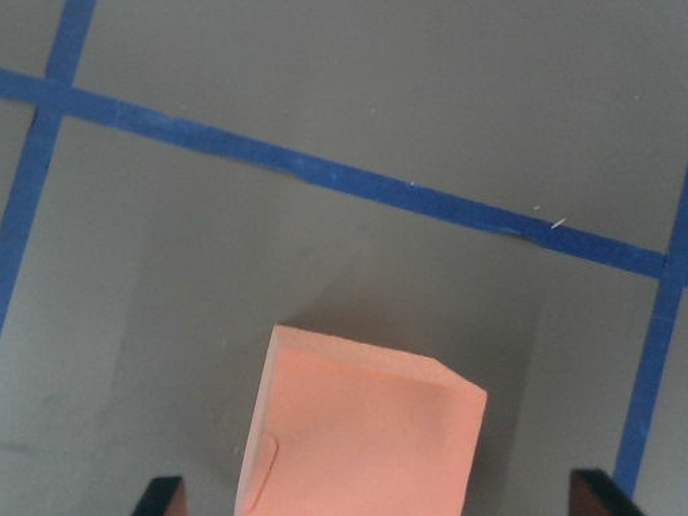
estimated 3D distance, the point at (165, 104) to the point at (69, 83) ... 3 cm
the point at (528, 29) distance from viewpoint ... 23 cm
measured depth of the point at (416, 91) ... 23 cm
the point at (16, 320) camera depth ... 21 cm
